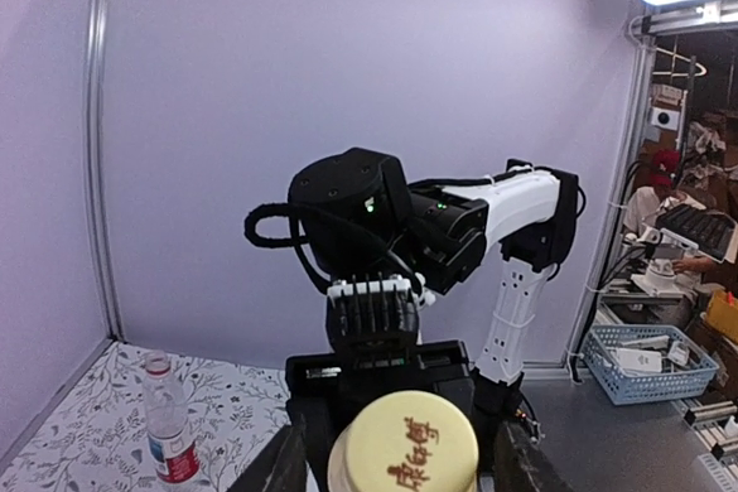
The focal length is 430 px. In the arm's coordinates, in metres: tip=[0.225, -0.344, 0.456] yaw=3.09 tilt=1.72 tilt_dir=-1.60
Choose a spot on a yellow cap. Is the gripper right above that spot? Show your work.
Yellow cap: at (410, 445)
Where the gripper would land: (401, 444)
Gap right in the picture ≈ 0.001 m
Gap up in the picture ≈ -0.007 m
Picture right, in the arm's axes = (cos(yaw), sin(yaw)) = (cos(3.09), sin(3.09)) = (-0.999, 0.052)
Picture up, in the arm's axes = (-sin(yaw), cos(yaw)) = (-0.052, -0.999)
Move = gap right * picture right + gap up * picture up = 0.001 * (-0.999, 0.052) + (-0.007) * (-0.052, -0.999) = (-0.001, 0.007) m
Target = tip + move = (0.225, -0.344) + (-0.001, 0.007) = (0.224, -0.337) m
Distance to move = sqrt((-0.001)^2 + 0.007^2) = 0.007 m
Lined up (within 0.02 m)? 0.007 < 0.02, so yes
